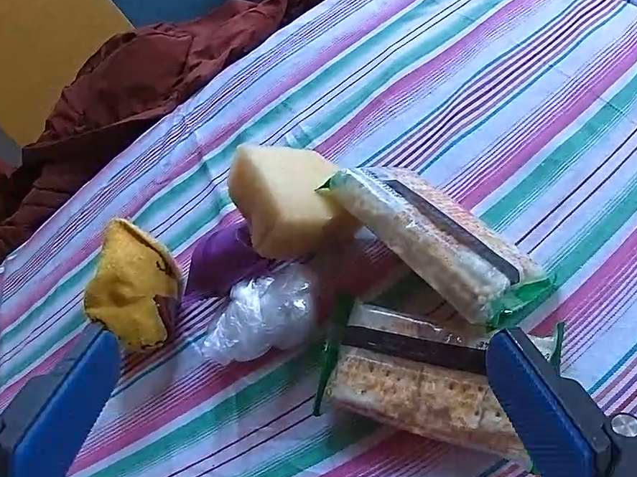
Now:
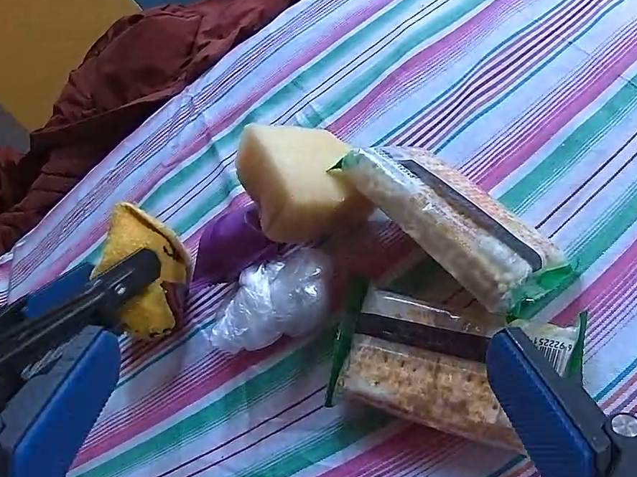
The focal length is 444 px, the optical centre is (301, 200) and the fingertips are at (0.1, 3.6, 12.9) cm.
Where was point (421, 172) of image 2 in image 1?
[406, 191]
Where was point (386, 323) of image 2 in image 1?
[372, 335]
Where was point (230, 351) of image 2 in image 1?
[221, 362]
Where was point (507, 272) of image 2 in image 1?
[486, 286]
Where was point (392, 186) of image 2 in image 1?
[377, 205]
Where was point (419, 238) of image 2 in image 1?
[403, 254]
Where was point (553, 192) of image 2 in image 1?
[532, 210]
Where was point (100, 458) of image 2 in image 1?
[93, 467]
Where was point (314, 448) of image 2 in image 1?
[303, 456]
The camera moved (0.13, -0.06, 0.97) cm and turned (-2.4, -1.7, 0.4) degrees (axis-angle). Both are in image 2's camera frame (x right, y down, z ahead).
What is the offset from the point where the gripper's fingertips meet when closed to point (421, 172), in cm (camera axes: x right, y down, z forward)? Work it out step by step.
Match in image 1: (406, 191)
Lens distortion: small
Without the rotation = (406, 191) rotated by (2.4, 1.7, -0.4) degrees = (420, 171)
Disparity in x = 420 − 421 = -1 px, too small to triangulate
Depth ≈ 18.7 cm
Right of the camera = (x − centre x) × depth ÷ focal length = (421 − 301) × 18.7 ÷ 444 = 5.1 cm
Down from the camera = (y − centre y) × depth ÷ focal length = (172 − 200) × 18.7 ÷ 444 = -1.2 cm
Offset = (right, down, depth) − fingertips = (5.1, -1.2, 18.7) − (0.1, 3.6, 12.9) = (5.0, -4.8, 5.8) cm
Between the fingers? no
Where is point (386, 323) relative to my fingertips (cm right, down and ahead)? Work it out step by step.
Match in image 1: (372, 335)
Lens distortion: small
Without the rotation = (372, 335) rotated by (2.4, 1.7, -0.4) degrees = (386, 315)
Disparity in y = 315 − 323 = -8 px, too small to triangulate
Depth ≈ 17.9 cm
Right of the camera ≈ 3.6 cm
Down from the camera ≈ 5.2 cm
Offset = (right, down, depth) − fingertips = (3.6, 5.2, 17.9) − (0.1, 3.6, 12.9) = (3.5, 1.6, 5.0) cm
Between the fingers? no
